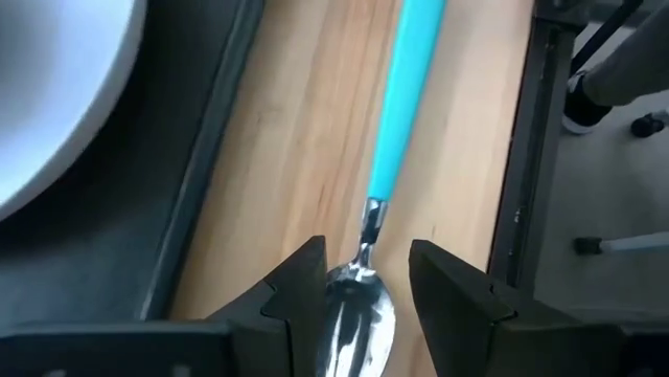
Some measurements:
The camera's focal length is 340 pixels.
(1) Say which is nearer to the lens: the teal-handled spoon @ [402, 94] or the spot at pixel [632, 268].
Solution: the teal-handled spoon @ [402, 94]
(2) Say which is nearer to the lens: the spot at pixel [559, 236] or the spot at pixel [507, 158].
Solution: the spot at pixel [507, 158]
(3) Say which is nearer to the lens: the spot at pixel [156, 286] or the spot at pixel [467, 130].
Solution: the spot at pixel [156, 286]
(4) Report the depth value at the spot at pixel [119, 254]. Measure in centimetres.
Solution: 15.0 cm
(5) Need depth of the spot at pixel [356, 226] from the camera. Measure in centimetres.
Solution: 15.1 cm
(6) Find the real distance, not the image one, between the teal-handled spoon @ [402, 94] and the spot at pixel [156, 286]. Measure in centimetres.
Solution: 12.8 cm
